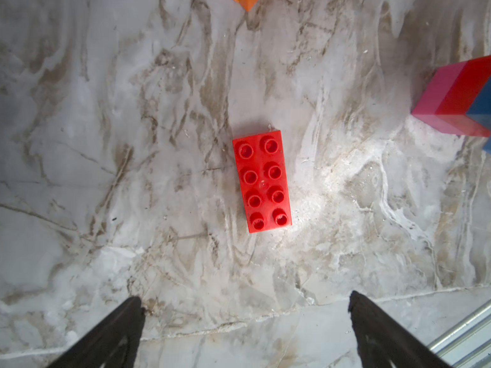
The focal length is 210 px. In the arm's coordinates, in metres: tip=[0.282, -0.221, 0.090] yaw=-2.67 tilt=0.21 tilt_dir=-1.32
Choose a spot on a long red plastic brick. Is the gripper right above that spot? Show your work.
Long red plastic brick: pixel (259, 150)
Where the gripper would land: (242, 223)
Gap right in the image ≈ 0.011 m
Gap up in the image ≈ 0.057 m
Image right, in the arm's axes = (cos(yaw), sin(yaw)) = (cos(-2.67), sin(-2.67)) = (-0.891, -0.454)
Image up, in the arm's axes = (-sin(yaw), cos(yaw)) = (0.454, -0.891)
Move = gap right * image right + gap up * image up = 0.011 * (-0.891, -0.454) + 0.057 * (0.454, -0.891) = (0.016, -0.056) m
Target = tip + move = (0.282, -0.221) + (0.016, -0.056) = (0.298, -0.277) m
Distance to move = sqrt(0.016^2 + (-0.056)^2) = 0.058 m
Lined up (within 0.02 m)? 0.058 >= 0.02, so no
